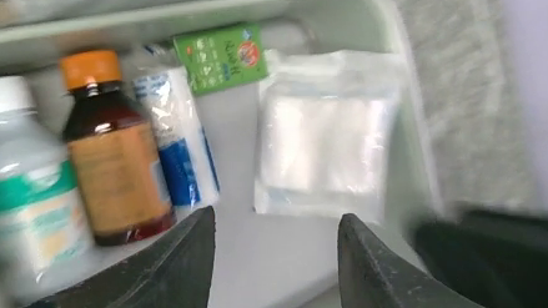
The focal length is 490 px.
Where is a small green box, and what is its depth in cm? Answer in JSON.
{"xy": [224, 57], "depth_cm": 29.9}
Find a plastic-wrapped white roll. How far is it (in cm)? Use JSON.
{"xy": [162, 91], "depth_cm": 26.3}
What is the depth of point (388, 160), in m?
0.34
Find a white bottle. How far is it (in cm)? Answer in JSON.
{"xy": [18, 173], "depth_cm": 21.5}
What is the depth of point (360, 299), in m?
0.10
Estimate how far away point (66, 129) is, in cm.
24.3
